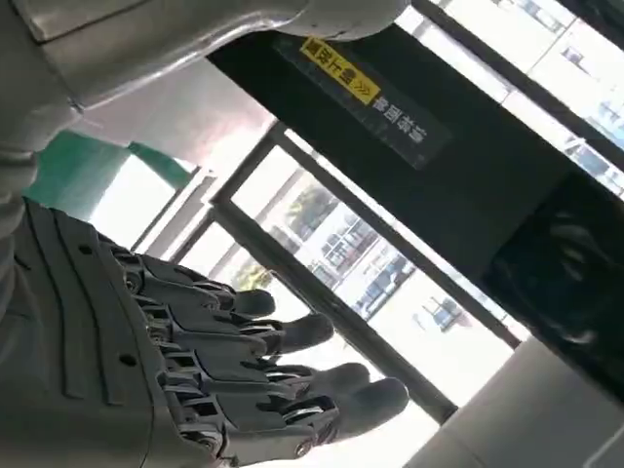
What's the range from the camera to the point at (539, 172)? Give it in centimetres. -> It's about 39.8 cm away.
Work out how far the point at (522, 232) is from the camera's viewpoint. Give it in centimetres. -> Estimated at 40.2 cm.
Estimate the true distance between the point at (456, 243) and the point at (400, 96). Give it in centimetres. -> I get 15.8 cm.
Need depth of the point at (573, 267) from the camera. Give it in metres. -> Depth: 0.394 m.
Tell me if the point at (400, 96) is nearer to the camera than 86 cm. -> Yes.
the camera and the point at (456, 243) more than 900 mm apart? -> No.
